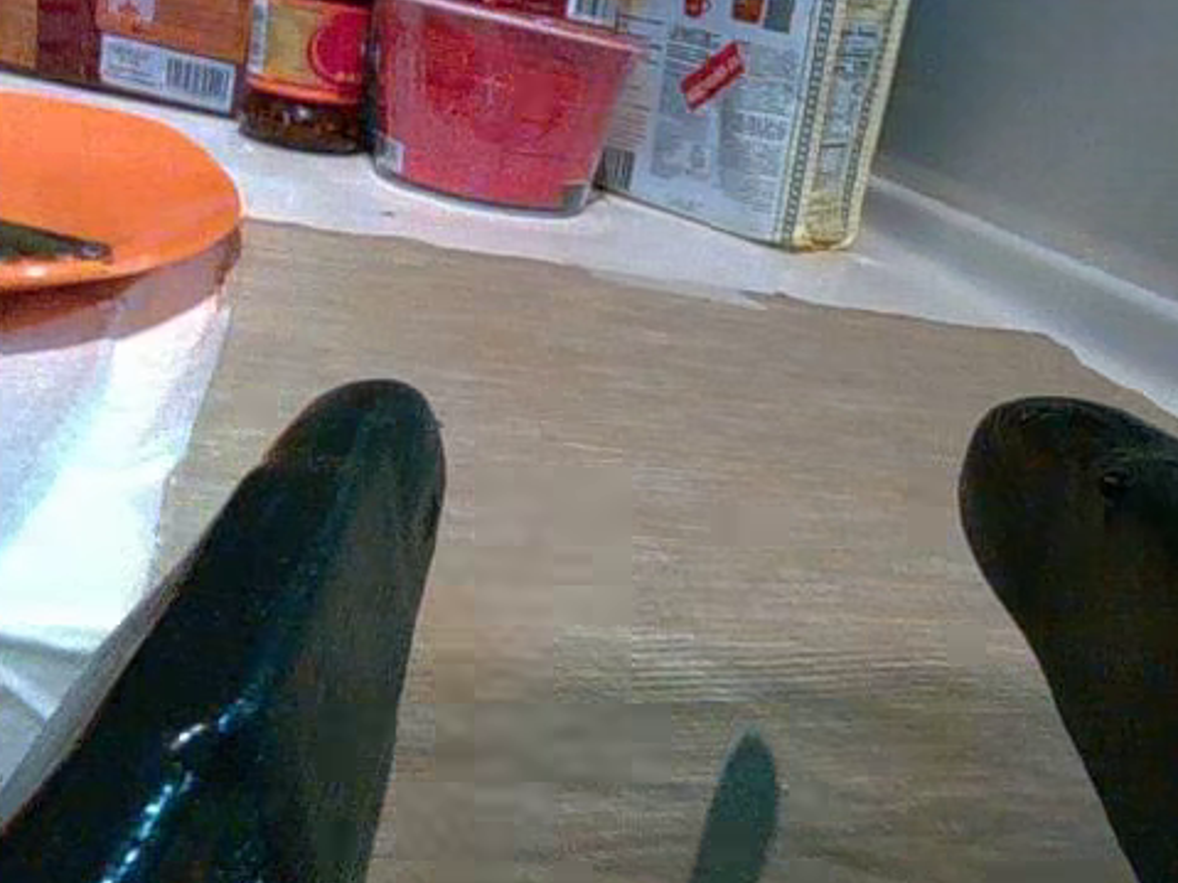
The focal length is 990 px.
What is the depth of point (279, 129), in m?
0.479
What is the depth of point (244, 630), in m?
0.060
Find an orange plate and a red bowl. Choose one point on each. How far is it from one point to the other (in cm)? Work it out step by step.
Orange plate: at (67, 166), depth: about 31.7 cm
Red bowl: at (493, 102), depth: about 43.6 cm
Gap in the image plane: about 13.0 cm
Depth gap = 43.6 - 31.7 = 11.9 cm
Distance = sqrt(gap in the image plane^2 + depth gap^2) = sqrt(13.0^2 + 11.9^2) = 17.6 cm
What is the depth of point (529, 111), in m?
0.441
